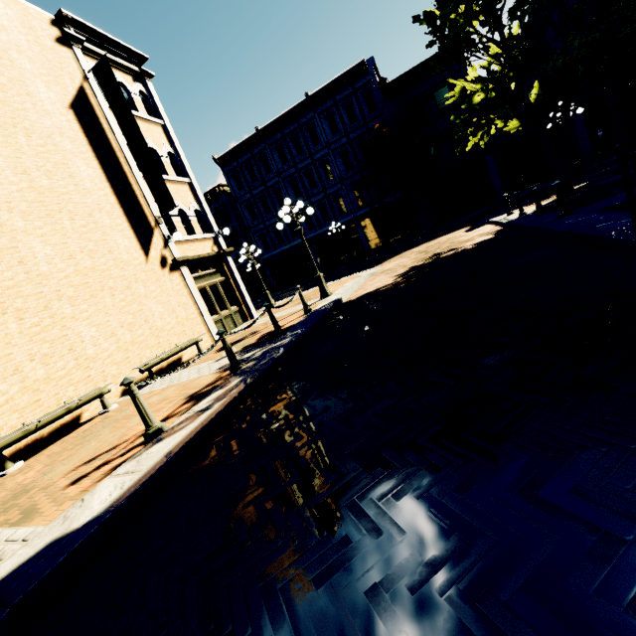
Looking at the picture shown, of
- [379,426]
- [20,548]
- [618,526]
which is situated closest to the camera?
[618,526]

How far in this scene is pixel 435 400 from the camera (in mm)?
2695

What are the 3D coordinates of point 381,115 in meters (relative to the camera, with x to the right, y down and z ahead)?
(4.84, -15.52, 24.41)

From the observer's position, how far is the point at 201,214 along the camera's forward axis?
14102 mm

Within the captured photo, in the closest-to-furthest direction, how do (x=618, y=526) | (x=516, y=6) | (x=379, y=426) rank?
(x=618, y=526) → (x=379, y=426) → (x=516, y=6)

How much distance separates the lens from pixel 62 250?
8398 millimetres

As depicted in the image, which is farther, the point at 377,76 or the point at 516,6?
the point at 377,76

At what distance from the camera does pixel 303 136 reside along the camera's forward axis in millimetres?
26656

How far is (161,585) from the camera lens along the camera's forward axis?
1973 millimetres

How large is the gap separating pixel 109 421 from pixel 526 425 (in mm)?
7205

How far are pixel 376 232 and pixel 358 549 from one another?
89.8 feet

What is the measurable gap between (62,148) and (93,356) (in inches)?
244

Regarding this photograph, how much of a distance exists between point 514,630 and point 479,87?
13.3 metres

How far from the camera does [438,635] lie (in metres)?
1.20

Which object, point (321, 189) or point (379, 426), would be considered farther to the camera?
point (321, 189)

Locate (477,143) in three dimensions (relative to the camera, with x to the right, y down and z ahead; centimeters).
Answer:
(1140, -1247, 2273)

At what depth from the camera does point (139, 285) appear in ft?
33.3

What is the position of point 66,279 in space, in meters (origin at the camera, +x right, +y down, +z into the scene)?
(-6.56, -1.00, 8.28)

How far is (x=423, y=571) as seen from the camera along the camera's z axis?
4.72 ft

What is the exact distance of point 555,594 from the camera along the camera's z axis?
46.5 inches

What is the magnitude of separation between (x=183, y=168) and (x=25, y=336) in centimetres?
965

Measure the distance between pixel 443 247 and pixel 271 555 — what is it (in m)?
12.8

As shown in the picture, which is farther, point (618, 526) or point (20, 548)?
point (20, 548)
